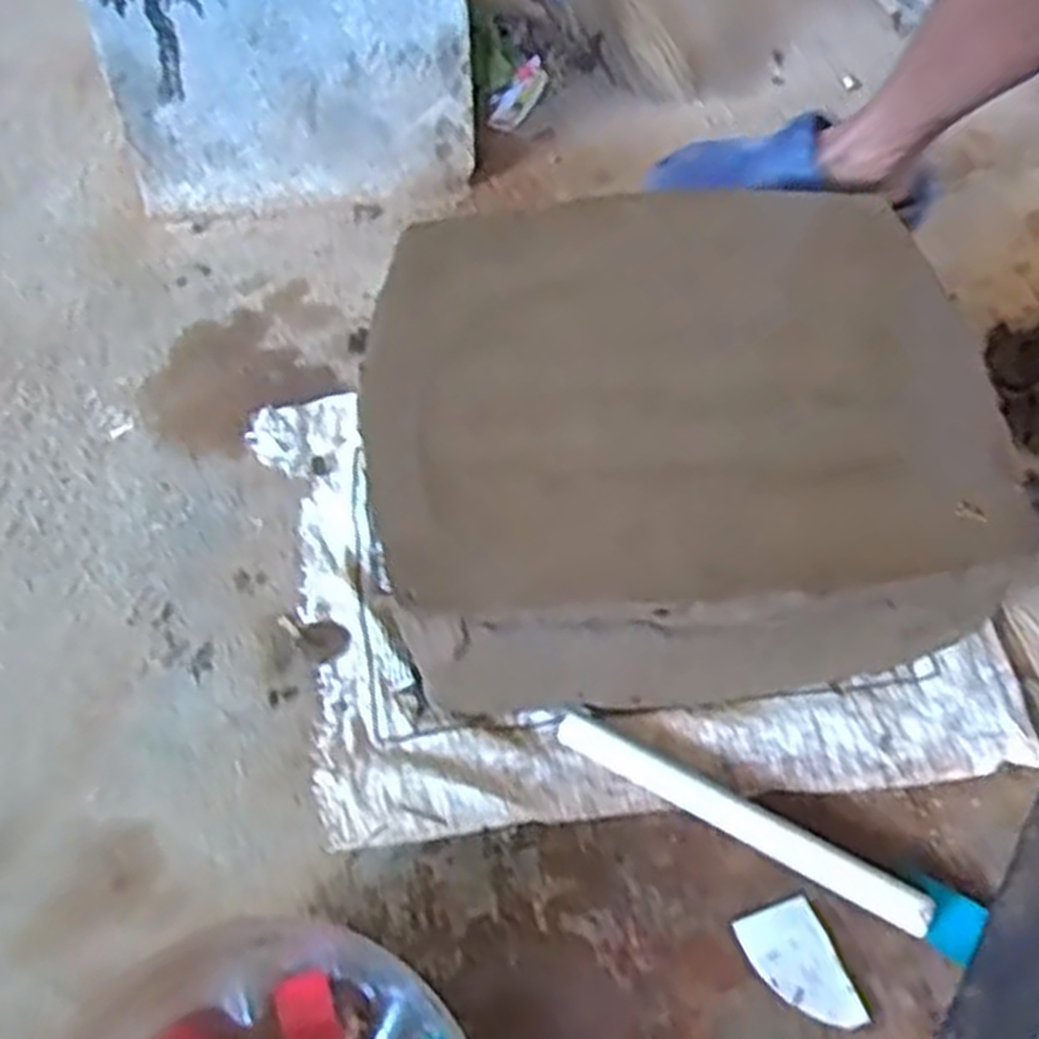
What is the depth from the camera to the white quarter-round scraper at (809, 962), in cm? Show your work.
Edges: (781, 900), (849, 1030)
Physical span parallel to the image plane ≈ 9.4 cm
Span in the image = √((849 − 781)² + (1030 − 900)²) = 147 px
Focal length ≈ 1040 px
Distance = focal length × physical span ÷ span in the image = 1040 × 9.4 ÷ 147 = 66.5 cm
